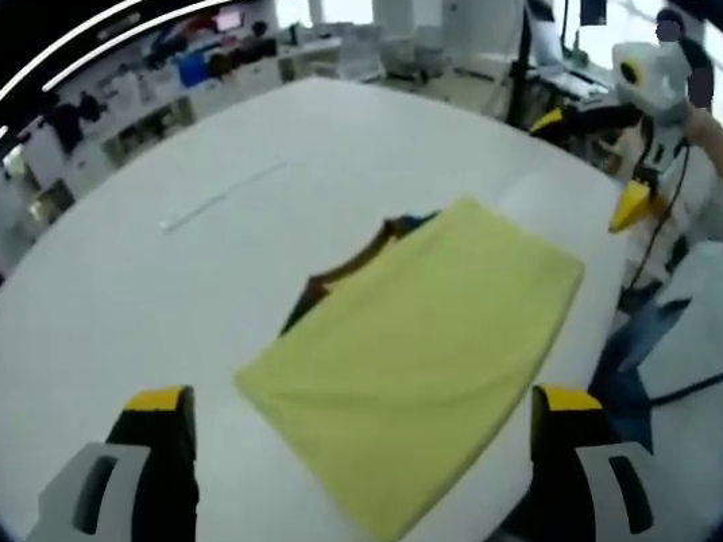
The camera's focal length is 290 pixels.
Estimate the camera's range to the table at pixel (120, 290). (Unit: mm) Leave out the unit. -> 323
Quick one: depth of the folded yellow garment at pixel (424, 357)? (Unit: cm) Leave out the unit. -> 24.0
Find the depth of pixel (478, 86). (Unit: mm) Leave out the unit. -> 3248
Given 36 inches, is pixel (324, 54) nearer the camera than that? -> no
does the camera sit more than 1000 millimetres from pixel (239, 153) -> no
